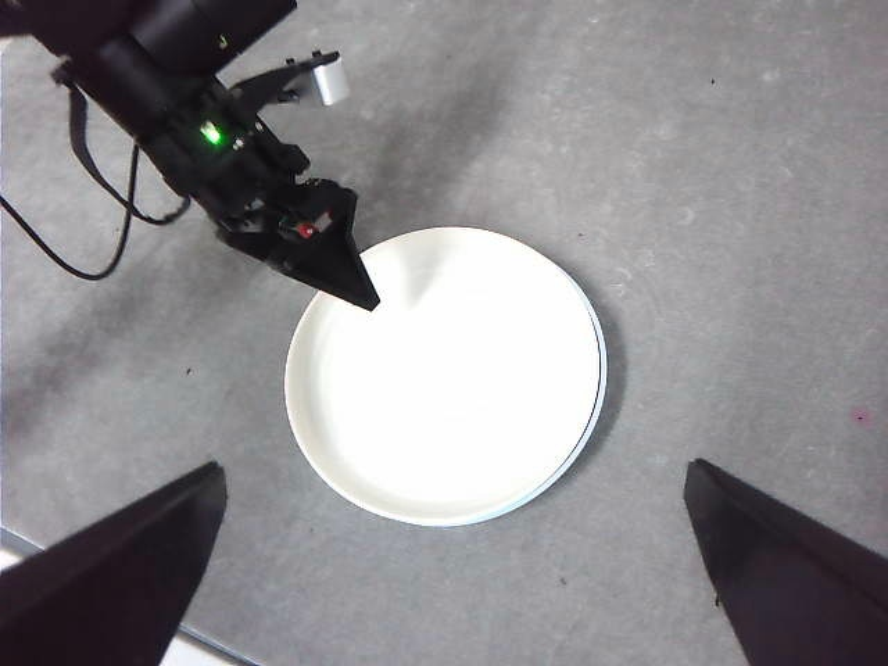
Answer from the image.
the white plate at pixel (446, 380) offset from gripper (L/R) ... Left: 7 mm.
the white plate at pixel (446, 380) depth (from camera) ... 430 mm.
